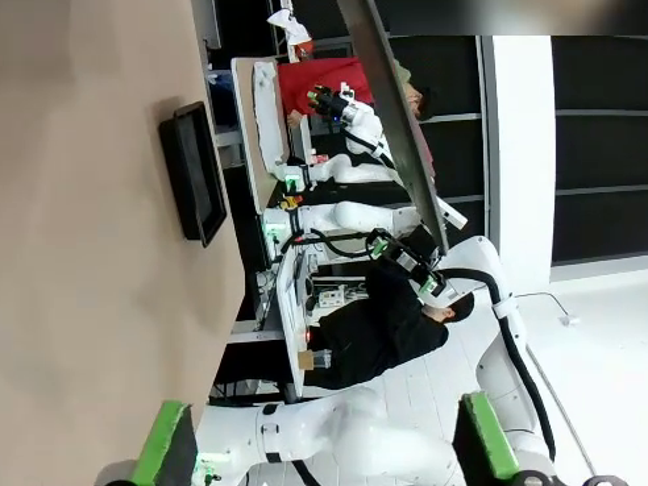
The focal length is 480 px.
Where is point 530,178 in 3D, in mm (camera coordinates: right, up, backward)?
(2067, 670, -4477)

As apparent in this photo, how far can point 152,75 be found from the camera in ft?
1.855

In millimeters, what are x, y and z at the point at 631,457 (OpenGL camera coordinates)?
(2152, -1461, -2594)

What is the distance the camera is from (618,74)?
4110 millimetres

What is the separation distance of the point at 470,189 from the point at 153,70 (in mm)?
4698

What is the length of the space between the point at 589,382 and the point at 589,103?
9.165 ft

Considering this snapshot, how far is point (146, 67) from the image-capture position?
0.548 m

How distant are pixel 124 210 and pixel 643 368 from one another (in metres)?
4.294

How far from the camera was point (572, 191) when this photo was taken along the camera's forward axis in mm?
4678

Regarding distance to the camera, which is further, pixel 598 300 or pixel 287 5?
pixel 598 300

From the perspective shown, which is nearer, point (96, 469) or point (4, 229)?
point (4, 229)

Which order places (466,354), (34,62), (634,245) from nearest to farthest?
1. (34,62)
2. (466,354)
3. (634,245)

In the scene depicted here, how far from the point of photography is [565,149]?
449.2 cm

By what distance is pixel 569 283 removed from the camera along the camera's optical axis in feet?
16.068

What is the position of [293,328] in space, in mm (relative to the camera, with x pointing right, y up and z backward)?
(-134, -368, -2033)

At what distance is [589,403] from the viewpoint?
10.484 feet

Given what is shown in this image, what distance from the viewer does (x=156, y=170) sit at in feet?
1.849

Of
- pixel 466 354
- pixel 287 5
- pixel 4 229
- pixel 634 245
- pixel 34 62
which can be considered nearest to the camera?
pixel 4 229

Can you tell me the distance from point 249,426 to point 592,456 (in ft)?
9.753

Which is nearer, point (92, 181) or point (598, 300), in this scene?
point (92, 181)

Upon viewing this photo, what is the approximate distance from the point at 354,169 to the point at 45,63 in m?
2.367

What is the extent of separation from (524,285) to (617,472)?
2656mm

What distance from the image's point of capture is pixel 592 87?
419.8cm
